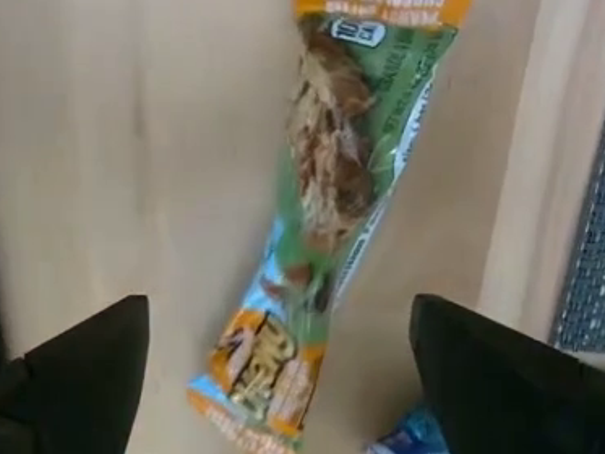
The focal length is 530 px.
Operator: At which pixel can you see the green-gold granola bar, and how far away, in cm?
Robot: (336, 214), 12 cm
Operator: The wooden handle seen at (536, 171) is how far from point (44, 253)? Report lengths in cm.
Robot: not in frame
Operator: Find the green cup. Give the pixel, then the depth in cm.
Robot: not in frame
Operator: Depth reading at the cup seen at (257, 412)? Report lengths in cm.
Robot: no cup in this image
